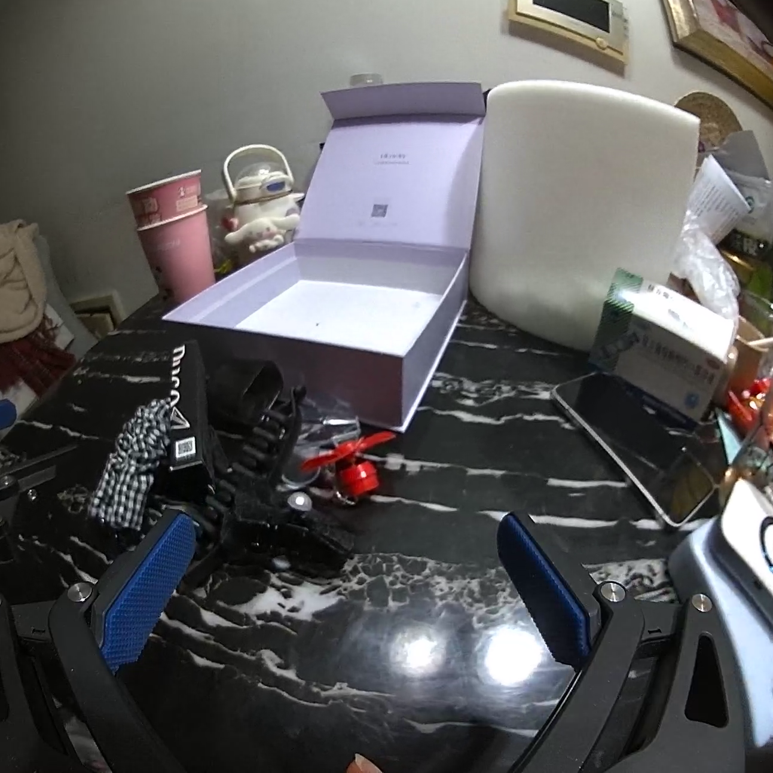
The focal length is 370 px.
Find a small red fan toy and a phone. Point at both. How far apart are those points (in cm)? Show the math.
Small red fan toy: pixel (355, 474), depth ~ 19.5 cm
Phone: pixel (654, 458), depth ~ 18.9 cm
Gap in the image plane ~ 21.0 cm
Depth gap = 19.5 - 18.9 = 0.6 cm
Distance = sqrt(gap in the image plane**2 + depth gap**2) = sqrt(21.0**2 + 0.6**2) = 21.0 cm
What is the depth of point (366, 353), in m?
0.218
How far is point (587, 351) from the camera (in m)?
0.297
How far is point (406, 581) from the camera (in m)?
0.164
